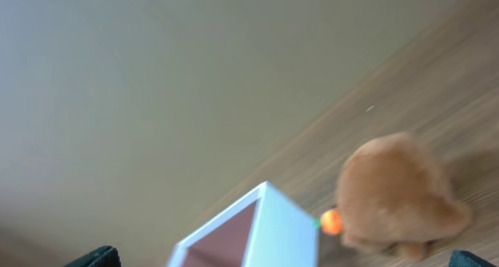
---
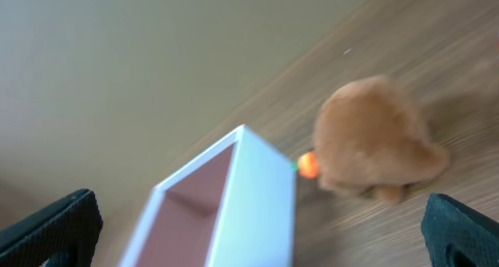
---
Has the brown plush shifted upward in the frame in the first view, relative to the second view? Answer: no
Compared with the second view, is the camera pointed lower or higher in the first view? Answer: higher
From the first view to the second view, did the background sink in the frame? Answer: no
